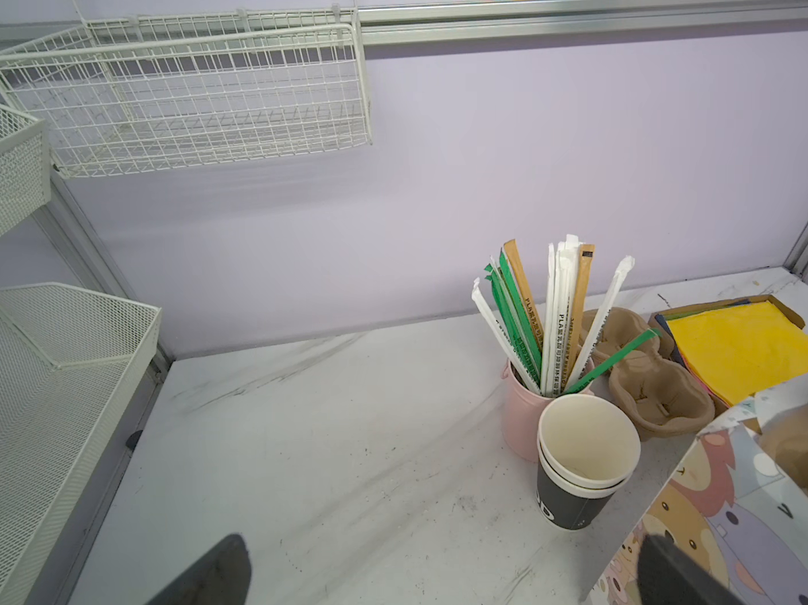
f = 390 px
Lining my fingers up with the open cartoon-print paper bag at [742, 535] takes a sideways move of 13.3cm right.
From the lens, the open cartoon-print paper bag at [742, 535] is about 17.5cm away.
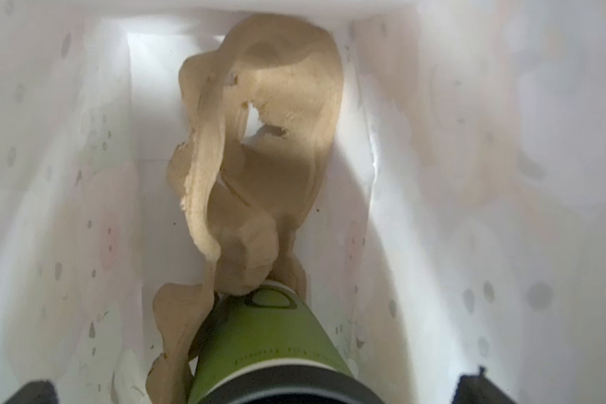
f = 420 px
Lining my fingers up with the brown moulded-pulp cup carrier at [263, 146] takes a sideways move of 0.5cm right.
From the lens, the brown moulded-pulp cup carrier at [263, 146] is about 25.1cm away.
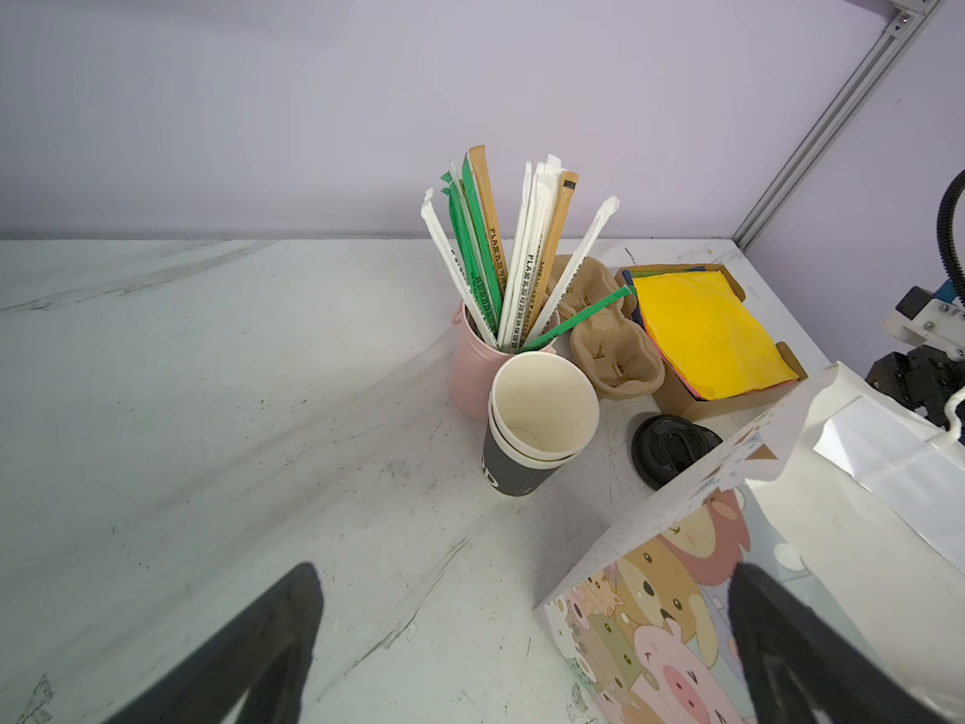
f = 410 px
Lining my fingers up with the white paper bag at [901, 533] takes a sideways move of 20.3cm right.
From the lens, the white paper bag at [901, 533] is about 22.3cm away.
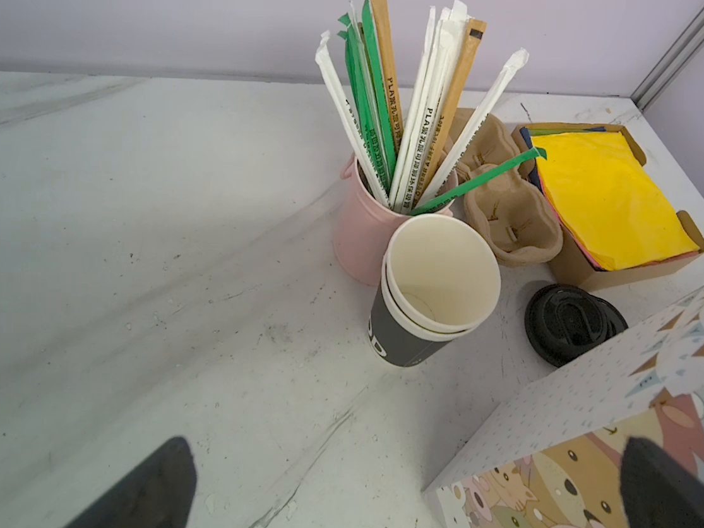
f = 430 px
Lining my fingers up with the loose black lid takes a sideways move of 16.6cm right.
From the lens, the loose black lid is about 44.5cm away.
